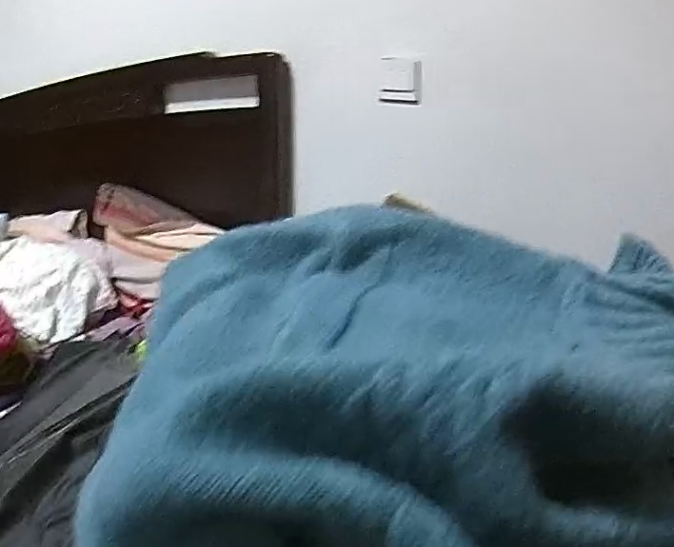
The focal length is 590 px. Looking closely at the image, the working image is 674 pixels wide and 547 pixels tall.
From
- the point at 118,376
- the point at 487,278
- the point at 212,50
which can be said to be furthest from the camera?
the point at 212,50

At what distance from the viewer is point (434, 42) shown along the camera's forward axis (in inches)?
45.07

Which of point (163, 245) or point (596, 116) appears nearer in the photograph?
point (596, 116)

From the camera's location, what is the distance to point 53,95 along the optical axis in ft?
5.137

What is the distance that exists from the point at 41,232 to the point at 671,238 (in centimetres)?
156.0

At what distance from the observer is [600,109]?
3.363 feet

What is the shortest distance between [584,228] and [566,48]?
1.157 feet

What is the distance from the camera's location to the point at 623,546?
0.147 metres

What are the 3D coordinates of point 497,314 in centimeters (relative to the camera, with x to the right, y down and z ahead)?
(5.8, 1.2, 20.6)

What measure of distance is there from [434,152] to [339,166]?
215 millimetres

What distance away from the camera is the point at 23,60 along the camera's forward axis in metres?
1.646

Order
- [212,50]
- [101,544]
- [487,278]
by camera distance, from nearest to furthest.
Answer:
[101,544] < [487,278] < [212,50]

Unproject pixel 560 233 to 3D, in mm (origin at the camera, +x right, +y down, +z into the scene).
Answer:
(437, -99, 1104)

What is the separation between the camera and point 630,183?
102.2 centimetres

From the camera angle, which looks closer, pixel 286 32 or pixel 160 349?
pixel 160 349

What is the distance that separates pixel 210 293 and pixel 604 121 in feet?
3.344

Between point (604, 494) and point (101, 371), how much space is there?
19.82 inches

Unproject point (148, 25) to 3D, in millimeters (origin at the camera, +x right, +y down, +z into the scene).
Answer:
(-449, -690, 1423)

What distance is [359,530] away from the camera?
0.121 m

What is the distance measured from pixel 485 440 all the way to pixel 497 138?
1.084m

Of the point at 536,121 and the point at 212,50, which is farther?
the point at 212,50

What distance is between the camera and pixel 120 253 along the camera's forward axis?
1.392m

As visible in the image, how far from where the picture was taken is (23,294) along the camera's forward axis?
1248 millimetres
